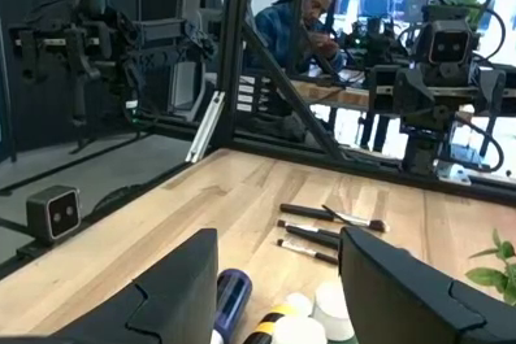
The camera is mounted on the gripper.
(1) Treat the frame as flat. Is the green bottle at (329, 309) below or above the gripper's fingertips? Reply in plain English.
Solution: The green bottle at (329, 309) appears below the gripper's fingertips in the frame.
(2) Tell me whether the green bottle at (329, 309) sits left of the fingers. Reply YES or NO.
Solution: NO
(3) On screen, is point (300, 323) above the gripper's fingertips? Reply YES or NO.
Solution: NO.
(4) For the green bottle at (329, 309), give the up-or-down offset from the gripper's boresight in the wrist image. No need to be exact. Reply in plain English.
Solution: Go 9 cm down.
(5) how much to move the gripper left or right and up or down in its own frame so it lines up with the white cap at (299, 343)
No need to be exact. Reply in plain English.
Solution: To line the gripper up with the white cap at (299, 343) in its own frame, it should move 2 cm right and 9 cm down.
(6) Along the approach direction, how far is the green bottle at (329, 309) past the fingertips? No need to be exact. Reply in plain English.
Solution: 10 cm in the pointing direction.
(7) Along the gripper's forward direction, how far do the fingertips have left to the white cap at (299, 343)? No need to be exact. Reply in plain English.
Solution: The white cap at (299, 343) is 7 cm ahead.
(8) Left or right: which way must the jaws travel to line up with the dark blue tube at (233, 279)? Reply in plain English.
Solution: Going by the photo, left.
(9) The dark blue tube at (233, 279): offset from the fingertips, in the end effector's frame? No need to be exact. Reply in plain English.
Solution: Shift 2 cm left, 15 cm down and 21 cm forward.
